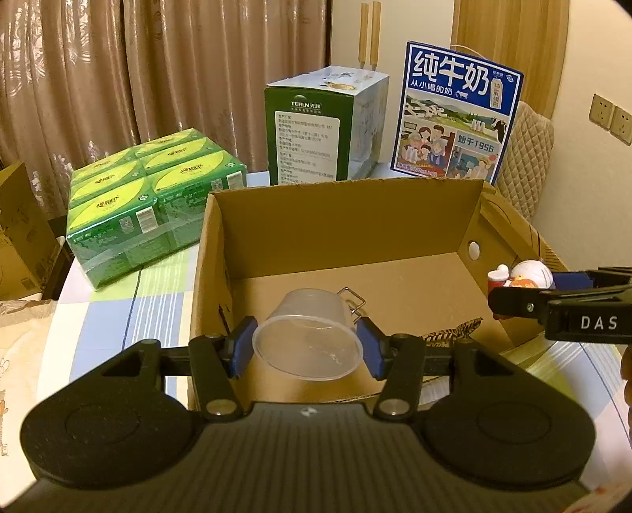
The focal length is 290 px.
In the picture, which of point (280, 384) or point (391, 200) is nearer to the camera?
point (280, 384)

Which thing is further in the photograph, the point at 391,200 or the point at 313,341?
the point at 391,200

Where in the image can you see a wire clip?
(354,302)

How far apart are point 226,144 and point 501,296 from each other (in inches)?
52.42

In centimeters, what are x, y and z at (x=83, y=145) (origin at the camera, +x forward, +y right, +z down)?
(104.2, -108.7, -51.1)

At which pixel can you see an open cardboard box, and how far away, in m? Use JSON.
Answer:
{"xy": [348, 221], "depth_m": 0.328}

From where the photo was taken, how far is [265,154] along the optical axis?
1349 millimetres

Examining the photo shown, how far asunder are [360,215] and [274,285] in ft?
0.436

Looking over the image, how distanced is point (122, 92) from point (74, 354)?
1184 mm

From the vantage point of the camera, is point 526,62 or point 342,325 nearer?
point 342,325

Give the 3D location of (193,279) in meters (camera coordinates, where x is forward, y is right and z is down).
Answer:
(0.362, -0.150, 0.037)

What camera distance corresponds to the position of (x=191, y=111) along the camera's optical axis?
113.2 cm

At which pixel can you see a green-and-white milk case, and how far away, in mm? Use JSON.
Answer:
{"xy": [316, 130], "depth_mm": 365}

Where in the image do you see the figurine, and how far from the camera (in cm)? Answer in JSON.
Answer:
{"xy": [525, 276], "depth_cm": 17.5}

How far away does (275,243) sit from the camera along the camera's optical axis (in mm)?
332

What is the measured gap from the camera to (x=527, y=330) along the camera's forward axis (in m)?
0.261

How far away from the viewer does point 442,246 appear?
0.392m

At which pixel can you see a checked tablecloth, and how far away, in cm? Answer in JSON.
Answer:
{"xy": [118, 312], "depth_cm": 31.4}

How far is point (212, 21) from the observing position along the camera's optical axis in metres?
0.899

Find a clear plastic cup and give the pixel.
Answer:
[308, 336]

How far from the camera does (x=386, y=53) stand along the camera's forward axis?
0.702 metres

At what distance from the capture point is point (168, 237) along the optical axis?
36.8 cm

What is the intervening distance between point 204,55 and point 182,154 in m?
0.935
